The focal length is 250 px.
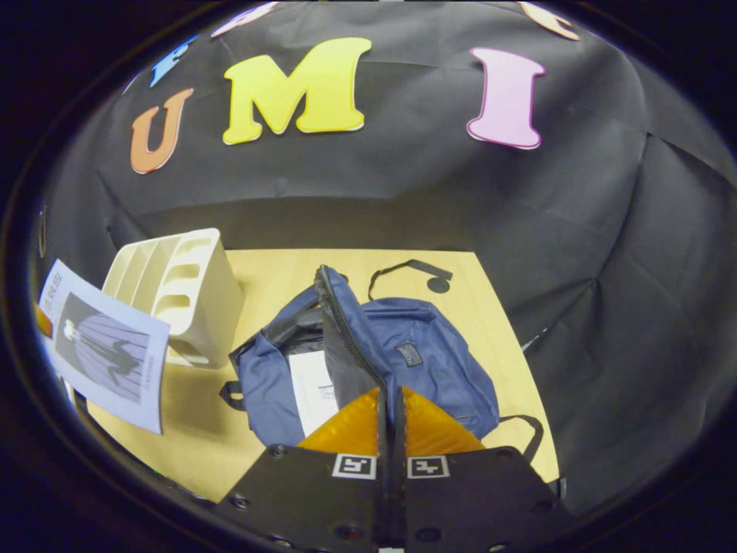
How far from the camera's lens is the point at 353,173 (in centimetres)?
52.8

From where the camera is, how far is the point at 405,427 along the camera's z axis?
8.9 centimetres

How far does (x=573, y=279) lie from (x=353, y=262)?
0.67 metres

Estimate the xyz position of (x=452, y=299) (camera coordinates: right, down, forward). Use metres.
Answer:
(0.195, 0.059, 0.561)

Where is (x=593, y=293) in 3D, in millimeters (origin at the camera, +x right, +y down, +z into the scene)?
(708, 36, 568)

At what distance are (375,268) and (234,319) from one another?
1.218ft

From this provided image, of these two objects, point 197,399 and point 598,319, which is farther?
point 598,319

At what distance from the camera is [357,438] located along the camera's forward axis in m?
0.08

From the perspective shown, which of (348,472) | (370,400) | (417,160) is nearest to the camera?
(348,472)

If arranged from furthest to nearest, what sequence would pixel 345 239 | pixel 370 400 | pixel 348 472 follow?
pixel 345 239
pixel 370 400
pixel 348 472

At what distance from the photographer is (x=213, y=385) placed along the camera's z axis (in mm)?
381

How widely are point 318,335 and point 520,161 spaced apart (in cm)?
60.2

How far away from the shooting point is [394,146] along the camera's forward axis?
1.562 ft

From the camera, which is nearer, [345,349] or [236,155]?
[345,349]

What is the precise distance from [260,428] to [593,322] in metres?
0.94

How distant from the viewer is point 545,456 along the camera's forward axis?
24.3cm

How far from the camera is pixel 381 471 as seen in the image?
0.186ft

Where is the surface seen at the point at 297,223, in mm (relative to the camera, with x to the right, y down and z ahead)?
(-186, -159, 636)

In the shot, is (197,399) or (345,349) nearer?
(345,349)

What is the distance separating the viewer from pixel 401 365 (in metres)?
0.35

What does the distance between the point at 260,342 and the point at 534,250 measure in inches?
28.27

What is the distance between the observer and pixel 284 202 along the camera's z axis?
584 millimetres

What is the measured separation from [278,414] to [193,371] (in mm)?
238
